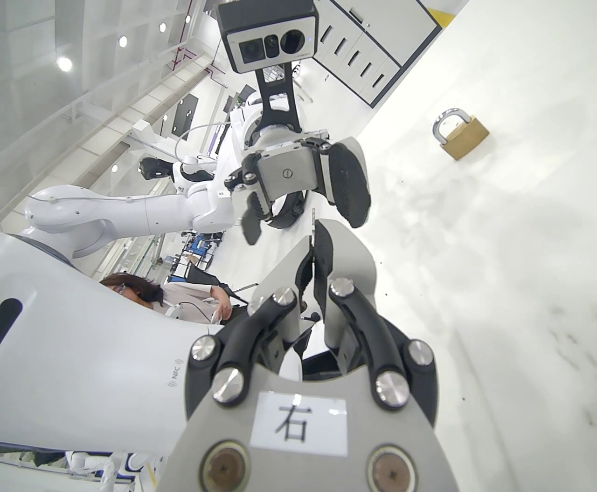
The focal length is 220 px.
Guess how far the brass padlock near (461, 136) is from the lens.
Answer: 245 mm
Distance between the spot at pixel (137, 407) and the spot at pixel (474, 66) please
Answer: 678 mm
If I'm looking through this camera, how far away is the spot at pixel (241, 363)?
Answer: 63 mm
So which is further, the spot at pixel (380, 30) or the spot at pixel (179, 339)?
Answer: The spot at pixel (380, 30)
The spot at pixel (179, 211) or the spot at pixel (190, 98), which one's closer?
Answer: The spot at pixel (179, 211)
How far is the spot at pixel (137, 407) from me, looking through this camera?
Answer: 294 mm
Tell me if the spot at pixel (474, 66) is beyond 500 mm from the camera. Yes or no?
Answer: No
